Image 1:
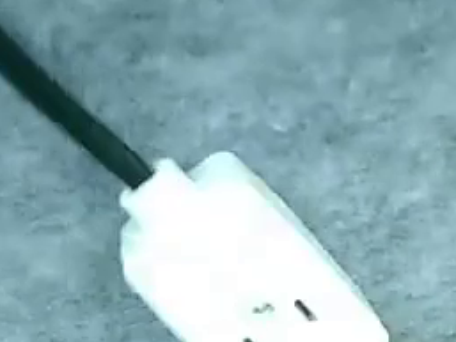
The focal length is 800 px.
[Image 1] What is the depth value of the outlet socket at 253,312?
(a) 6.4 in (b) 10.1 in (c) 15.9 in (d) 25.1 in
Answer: (a) 6.4 in
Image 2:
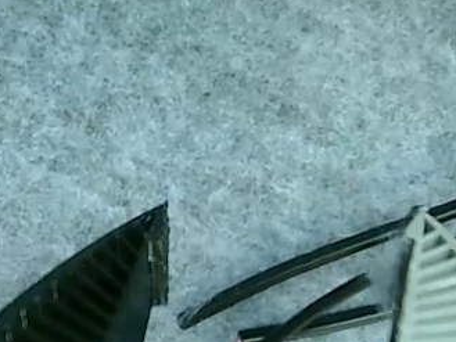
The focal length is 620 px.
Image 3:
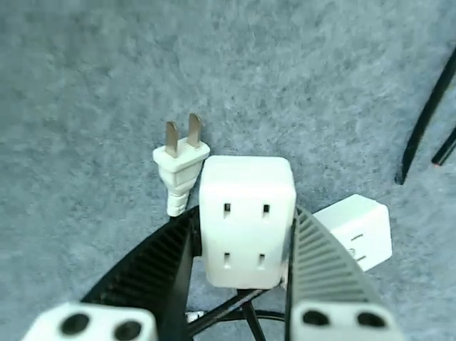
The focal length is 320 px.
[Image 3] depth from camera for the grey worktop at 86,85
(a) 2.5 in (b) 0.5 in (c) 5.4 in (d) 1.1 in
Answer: (c) 5.4 in
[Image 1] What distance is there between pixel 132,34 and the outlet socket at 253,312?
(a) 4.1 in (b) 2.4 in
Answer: (b) 2.4 in
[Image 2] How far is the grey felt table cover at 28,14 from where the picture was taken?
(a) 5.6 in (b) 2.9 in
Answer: (a) 5.6 in
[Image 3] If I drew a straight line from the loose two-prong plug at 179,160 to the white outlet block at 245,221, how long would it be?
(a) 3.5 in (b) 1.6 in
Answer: (b) 1.6 in
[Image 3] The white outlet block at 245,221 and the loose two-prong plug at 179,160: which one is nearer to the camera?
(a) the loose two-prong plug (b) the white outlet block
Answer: (b) the white outlet block
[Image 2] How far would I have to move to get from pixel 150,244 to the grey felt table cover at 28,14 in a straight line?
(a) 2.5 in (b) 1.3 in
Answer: (a) 2.5 in
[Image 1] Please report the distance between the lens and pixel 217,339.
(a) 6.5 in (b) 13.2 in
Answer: (a) 6.5 in
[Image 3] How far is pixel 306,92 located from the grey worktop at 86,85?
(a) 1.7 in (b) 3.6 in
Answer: (b) 3.6 in
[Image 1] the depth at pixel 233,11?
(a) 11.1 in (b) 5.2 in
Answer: (b) 5.2 in
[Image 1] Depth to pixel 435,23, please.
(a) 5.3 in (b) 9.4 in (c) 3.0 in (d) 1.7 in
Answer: (a) 5.3 in
